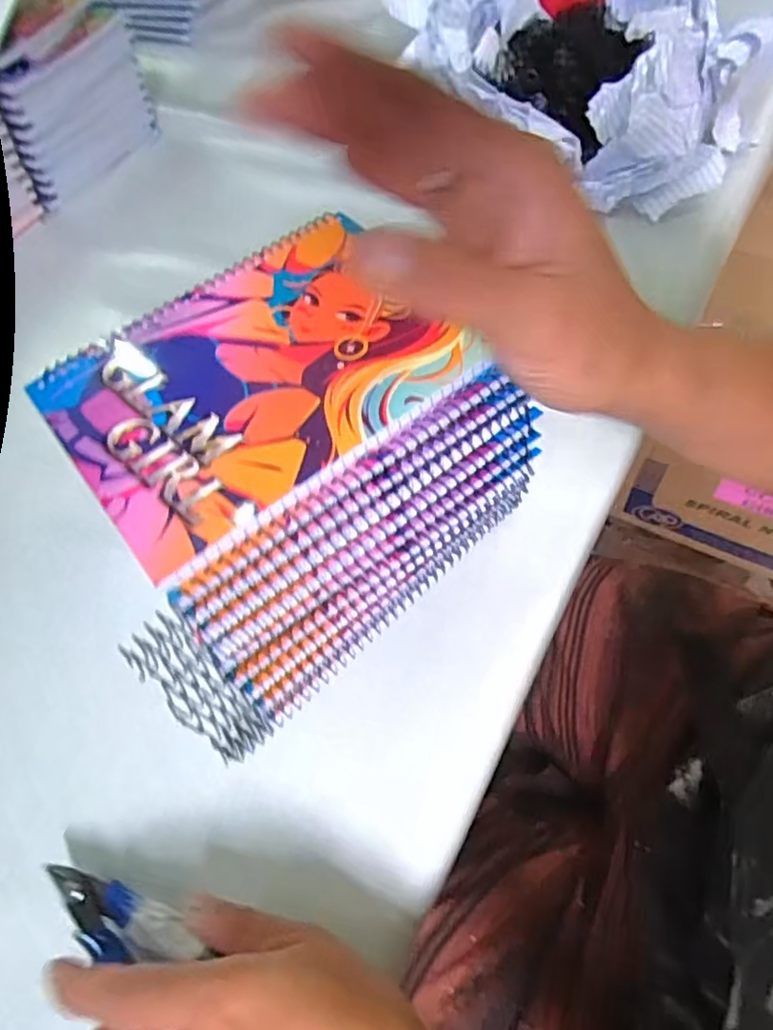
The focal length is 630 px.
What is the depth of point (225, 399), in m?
0.29
